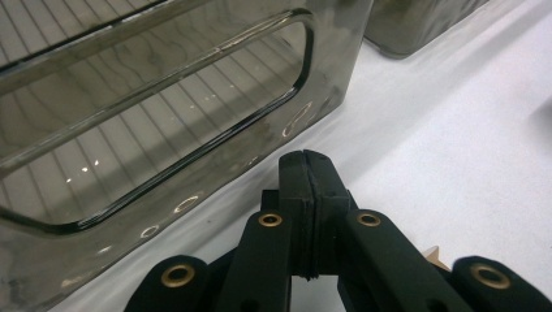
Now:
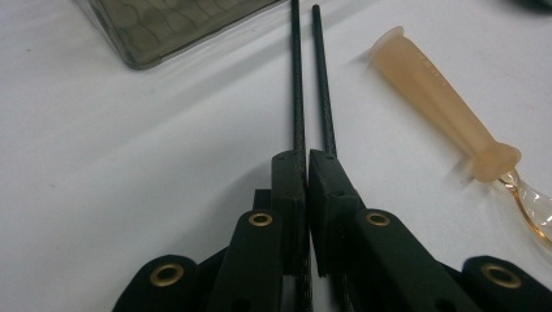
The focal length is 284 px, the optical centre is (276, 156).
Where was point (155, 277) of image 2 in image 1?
on the gripper
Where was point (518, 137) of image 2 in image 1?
out of view
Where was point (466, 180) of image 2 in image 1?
out of view
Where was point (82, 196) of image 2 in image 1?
out of view
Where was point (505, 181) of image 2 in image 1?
out of view
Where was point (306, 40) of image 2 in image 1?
hidden
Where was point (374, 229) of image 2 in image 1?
on the gripper
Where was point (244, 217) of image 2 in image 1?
on the gripper
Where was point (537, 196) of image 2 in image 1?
out of view
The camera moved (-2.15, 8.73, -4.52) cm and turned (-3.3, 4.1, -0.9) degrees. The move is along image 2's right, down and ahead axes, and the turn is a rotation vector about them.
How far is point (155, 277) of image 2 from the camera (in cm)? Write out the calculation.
In image 1: it moves with the camera, so can't triangulate
Depth by eye ~ 5.6 cm
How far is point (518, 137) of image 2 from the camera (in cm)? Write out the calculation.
In image 1: out of view, so can't triangulate
Depth by eye ~ 13.6 cm
